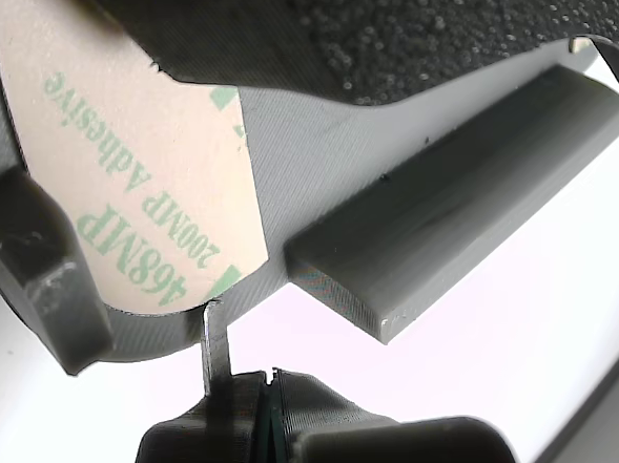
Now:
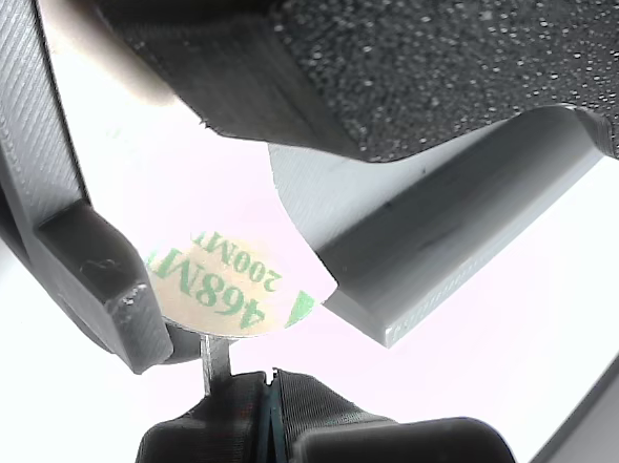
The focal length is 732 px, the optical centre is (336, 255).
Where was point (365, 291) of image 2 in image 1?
[357, 276]
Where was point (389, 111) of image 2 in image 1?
[381, 35]
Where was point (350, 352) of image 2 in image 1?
[347, 346]
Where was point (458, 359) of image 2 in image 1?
[462, 353]
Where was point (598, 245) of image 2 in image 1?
[606, 233]
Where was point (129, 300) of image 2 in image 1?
[55, 283]
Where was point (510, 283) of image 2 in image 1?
[516, 273]
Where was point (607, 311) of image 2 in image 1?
[614, 302]
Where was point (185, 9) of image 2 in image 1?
out of view
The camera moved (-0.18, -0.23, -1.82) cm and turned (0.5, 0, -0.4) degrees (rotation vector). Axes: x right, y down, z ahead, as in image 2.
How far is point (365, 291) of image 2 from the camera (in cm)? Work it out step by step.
Match in image 1: (357, 276)
Lens distortion: small
Without the rotation = (357, 276) rotated by (-0.5, 0, 0.4) degrees = (357, 283)
Shift in x = 357 - 365 = -8 px, too small to triangulate
Depth: about 12.9 cm
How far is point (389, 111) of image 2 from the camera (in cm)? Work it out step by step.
Match in image 1: (381, 35)
Lens distortion: too large to triangulate
Depth: about 7.4 cm
